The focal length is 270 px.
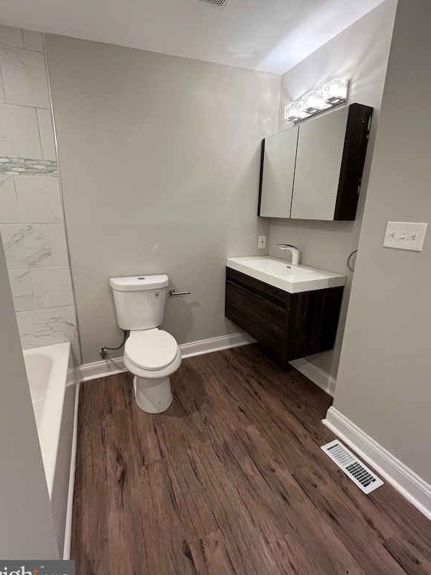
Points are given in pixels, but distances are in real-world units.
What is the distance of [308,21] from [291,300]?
1.60m

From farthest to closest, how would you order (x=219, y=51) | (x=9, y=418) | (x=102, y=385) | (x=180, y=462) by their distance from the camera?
(x=102, y=385)
(x=219, y=51)
(x=180, y=462)
(x=9, y=418)

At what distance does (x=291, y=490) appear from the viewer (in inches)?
53.0

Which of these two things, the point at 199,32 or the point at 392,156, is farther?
the point at 199,32

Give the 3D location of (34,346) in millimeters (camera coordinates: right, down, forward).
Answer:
(-1277, 415, 1868)

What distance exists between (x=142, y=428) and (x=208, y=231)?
1495 millimetres

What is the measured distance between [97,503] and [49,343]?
1093 millimetres

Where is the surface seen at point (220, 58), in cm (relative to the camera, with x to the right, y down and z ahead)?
(3, -161, 183)

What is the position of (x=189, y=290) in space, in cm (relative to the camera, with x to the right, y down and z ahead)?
(-22, 2, 228)

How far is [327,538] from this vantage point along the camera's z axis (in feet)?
3.84

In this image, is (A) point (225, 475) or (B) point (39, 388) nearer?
(A) point (225, 475)

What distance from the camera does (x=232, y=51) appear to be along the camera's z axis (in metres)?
1.73

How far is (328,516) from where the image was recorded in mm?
1246

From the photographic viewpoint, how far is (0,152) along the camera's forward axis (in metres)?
1.50

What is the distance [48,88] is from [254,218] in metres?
1.68

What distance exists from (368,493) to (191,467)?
866mm

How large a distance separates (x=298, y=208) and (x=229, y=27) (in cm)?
115

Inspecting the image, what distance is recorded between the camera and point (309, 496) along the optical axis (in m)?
1.32

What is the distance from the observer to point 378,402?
1419mm

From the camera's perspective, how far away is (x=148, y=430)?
65.3 inches

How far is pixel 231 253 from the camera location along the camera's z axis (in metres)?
2.36

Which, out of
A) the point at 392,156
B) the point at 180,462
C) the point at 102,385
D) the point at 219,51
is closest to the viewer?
the point at 392,156
